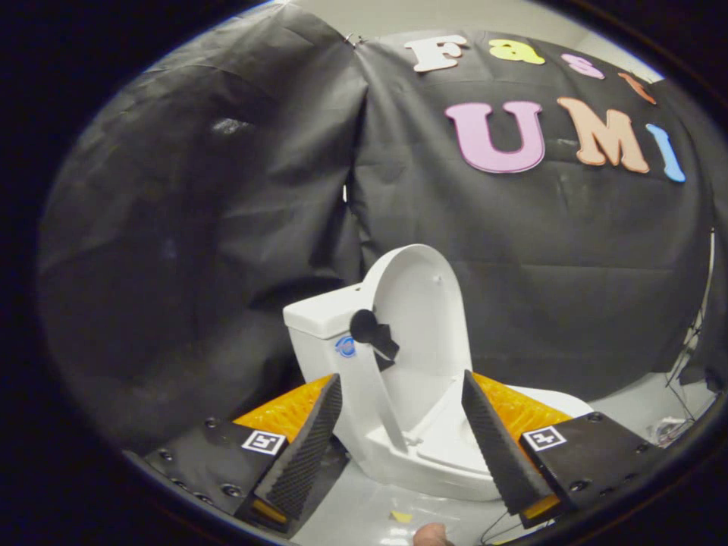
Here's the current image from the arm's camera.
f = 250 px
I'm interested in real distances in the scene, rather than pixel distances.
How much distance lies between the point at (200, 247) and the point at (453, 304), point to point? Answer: 20.1 in
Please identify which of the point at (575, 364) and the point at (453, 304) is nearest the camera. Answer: the point at (453, 304)
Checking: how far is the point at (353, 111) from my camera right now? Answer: 25.5 in
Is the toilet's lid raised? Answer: Yes, the toilet's lid is standing up.
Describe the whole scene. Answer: A white toilet stands on a pale floor in front of a black cloth backdrop, with colorful letters spelling "Fast UMI" at the upper right. Two black and orange gripper fingers with square black-and-white markers reach in from the bottom. The view is rounded by a wide-angle lens with dark edges.
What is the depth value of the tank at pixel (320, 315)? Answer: 13.6 in
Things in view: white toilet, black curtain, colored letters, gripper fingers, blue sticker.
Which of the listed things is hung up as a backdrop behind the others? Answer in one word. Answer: Curtain
